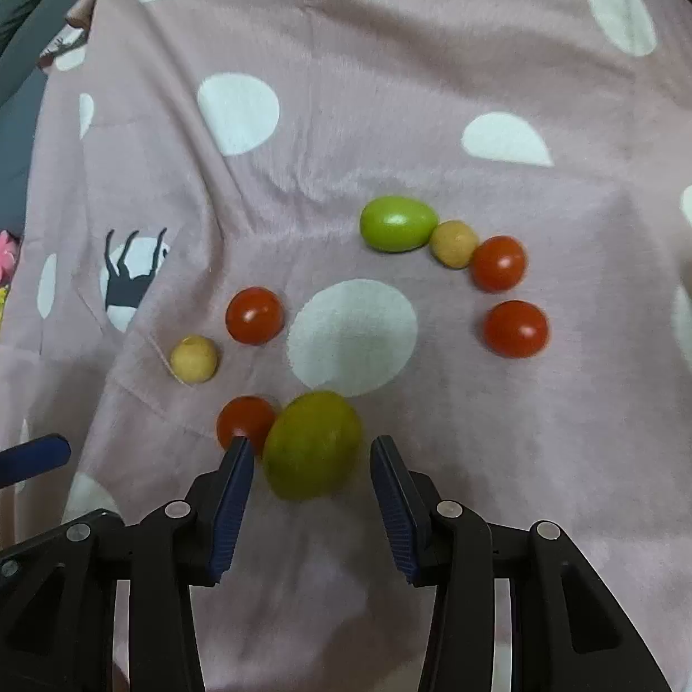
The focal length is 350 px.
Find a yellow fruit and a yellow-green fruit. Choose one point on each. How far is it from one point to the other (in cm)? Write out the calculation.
Yellow fruit: at (453, 240), depth: about 16.2 cm
Yellow-green fruit: at (311, 447), depth: about 11.5 cm
Difference across the image: about 11.8 cm
Depth difference = 16.2 - 11.5 = 4.7 cm
Total distance = sqrt(difference across the image^2 + depth difference^2) = sqrt(11.8^2 + 4.7^2) = 12.7 cm
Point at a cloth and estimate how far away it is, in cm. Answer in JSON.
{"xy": [357, 61], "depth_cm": 18.4}
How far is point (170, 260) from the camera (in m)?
0.20
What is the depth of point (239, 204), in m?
0.23
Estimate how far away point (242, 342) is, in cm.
18.6
